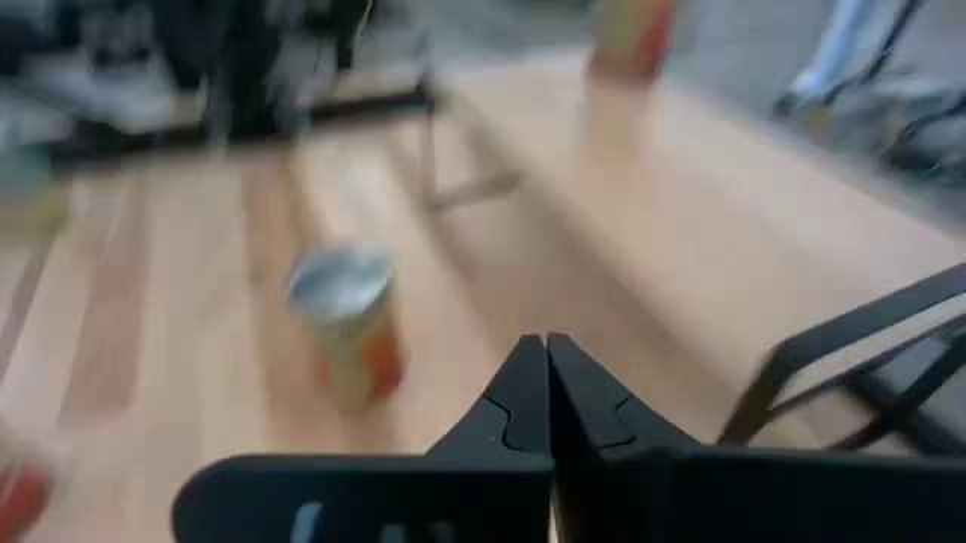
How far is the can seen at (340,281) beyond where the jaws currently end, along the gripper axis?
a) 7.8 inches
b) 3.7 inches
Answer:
a) 7.8 inches
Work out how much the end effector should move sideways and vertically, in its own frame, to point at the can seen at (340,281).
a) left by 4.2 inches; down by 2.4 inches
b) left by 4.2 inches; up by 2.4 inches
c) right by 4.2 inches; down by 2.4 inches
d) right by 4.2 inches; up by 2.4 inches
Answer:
a) left by 4.2 inches; down by 2.4 inches
